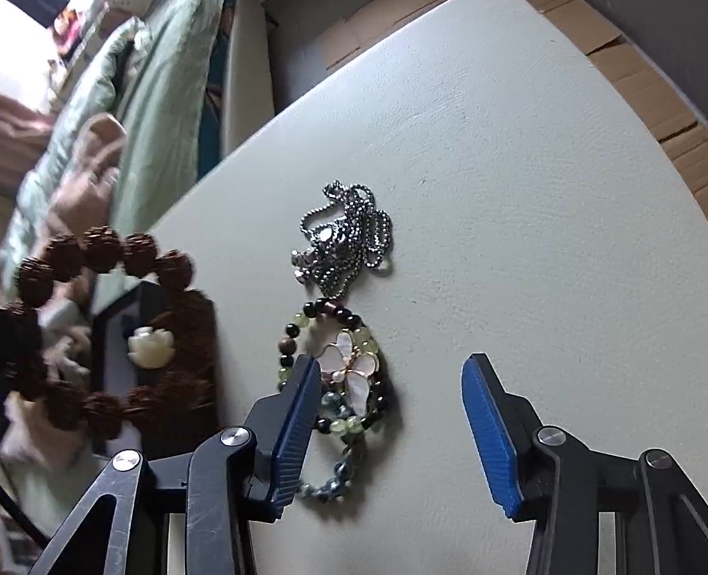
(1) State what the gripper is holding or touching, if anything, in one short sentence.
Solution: The gripper's jaws are open and don't appear to be holding anything.
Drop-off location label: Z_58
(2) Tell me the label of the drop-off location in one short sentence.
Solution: The drop-off location is labelled Z_58.
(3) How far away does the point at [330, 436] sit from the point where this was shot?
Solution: About 17.6 centimetres.
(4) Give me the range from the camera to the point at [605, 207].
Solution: About 12.1 centimetres.
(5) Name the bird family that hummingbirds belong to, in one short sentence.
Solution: Hummingbirds belong to the family Trochilidae.
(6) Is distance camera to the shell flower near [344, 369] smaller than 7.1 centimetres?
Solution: No.
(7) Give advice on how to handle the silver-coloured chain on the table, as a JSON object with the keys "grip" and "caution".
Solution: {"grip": "pinch the bunched chain gently from above", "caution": "lift slowly so it doesn't snag or tangle with the beads beside it"}
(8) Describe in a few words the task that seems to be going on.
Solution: Picking up or sorting jewellery
